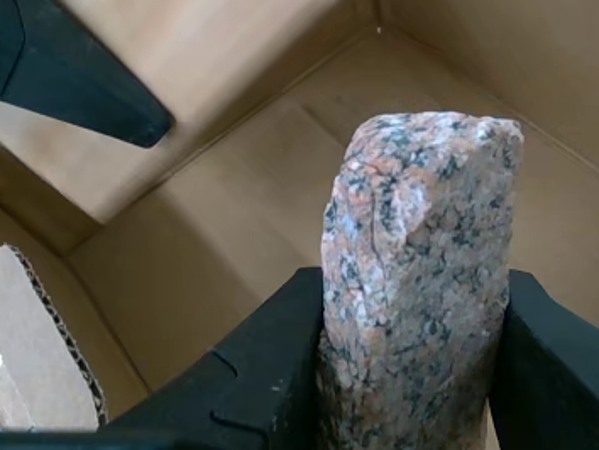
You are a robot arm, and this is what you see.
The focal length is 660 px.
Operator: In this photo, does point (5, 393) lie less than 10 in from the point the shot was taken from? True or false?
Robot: True.
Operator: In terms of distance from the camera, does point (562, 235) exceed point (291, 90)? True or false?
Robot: False.
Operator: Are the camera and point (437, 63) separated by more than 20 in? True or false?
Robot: False.
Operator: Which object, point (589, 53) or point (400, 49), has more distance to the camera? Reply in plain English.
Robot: I'd go with point (400, 49).
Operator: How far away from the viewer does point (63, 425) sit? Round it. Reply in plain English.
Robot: It's roughly 6 in from the lens.
